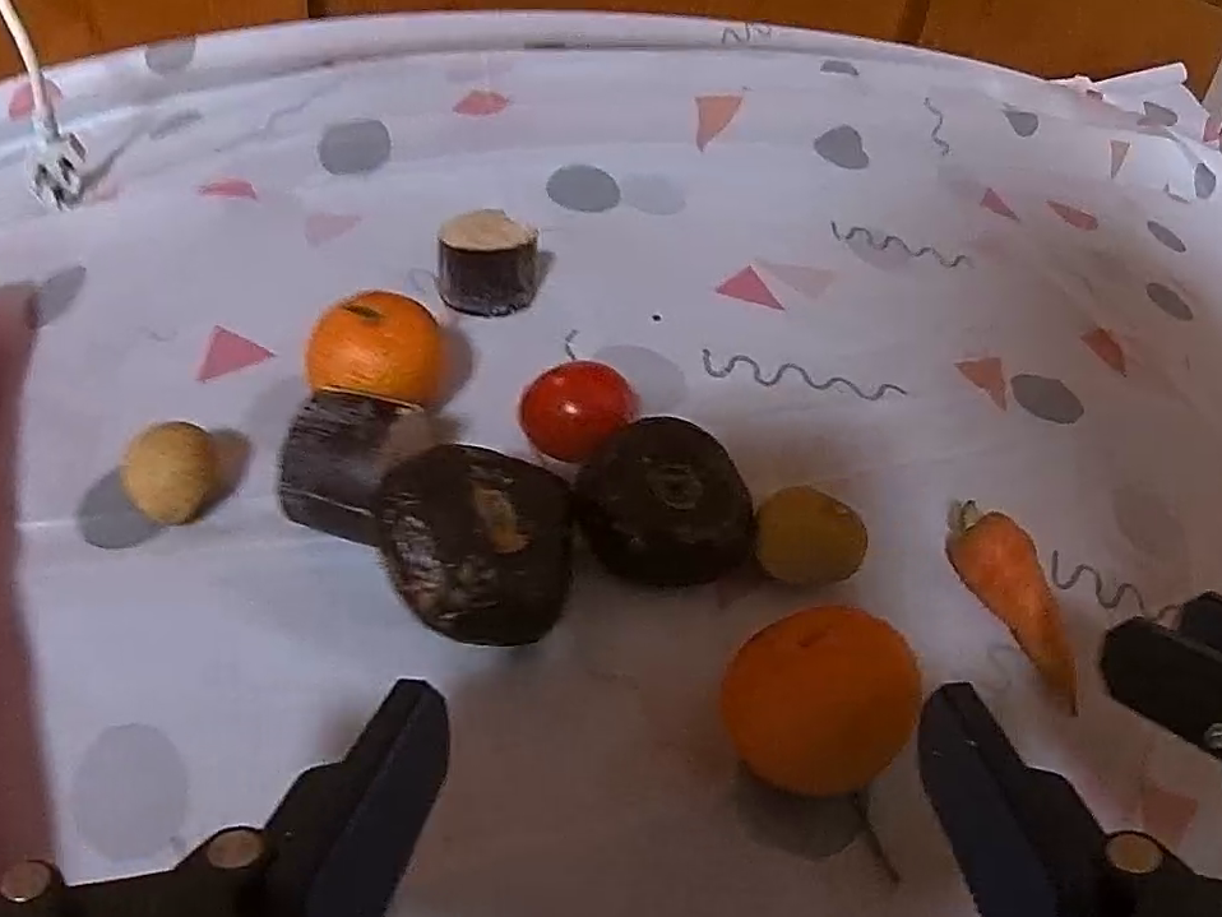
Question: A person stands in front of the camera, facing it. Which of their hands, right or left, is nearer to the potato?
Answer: Right

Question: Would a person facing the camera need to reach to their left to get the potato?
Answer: No

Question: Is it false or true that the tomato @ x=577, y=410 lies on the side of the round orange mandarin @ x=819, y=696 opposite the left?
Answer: False

